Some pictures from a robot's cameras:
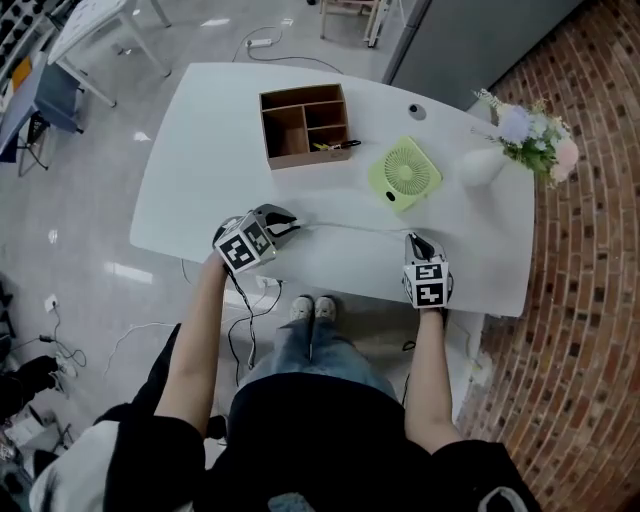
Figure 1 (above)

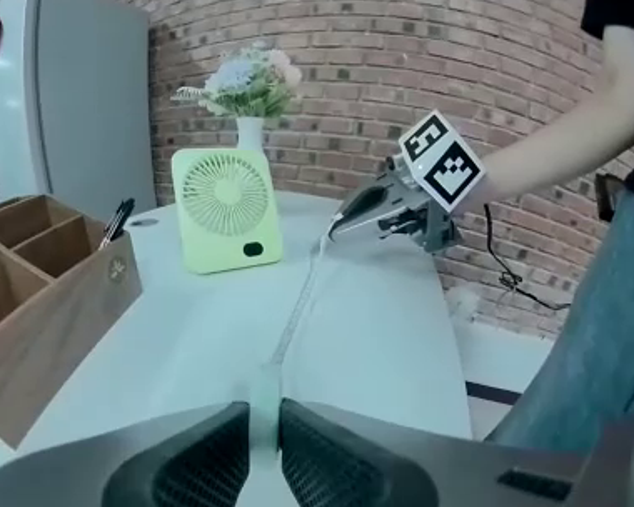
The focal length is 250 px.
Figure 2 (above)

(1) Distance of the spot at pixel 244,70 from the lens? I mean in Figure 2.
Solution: Maybe 39.1 cm.
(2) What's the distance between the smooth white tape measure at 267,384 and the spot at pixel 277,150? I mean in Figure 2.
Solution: Roughly 92.5 cm.
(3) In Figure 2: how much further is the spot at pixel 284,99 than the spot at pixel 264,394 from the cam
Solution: 39.2 cm behind.
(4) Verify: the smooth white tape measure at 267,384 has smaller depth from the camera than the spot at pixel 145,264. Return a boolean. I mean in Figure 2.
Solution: true
